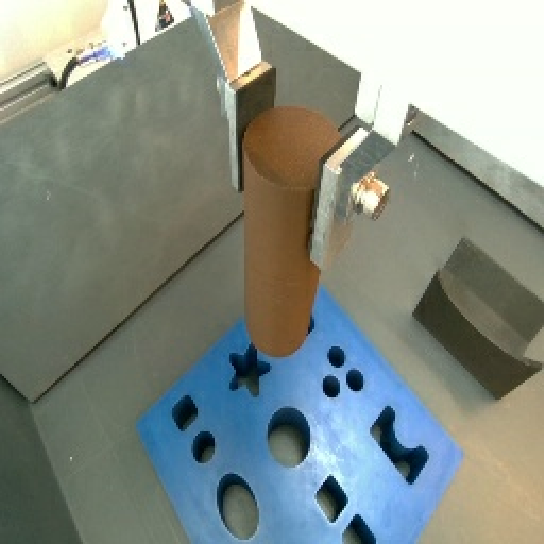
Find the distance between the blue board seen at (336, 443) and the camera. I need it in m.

about 0.32 m

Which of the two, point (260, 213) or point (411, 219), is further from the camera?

point (411, 219)

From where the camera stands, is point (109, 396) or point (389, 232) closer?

point (109, 396)

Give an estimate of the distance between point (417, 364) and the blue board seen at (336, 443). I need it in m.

about 0.15 m

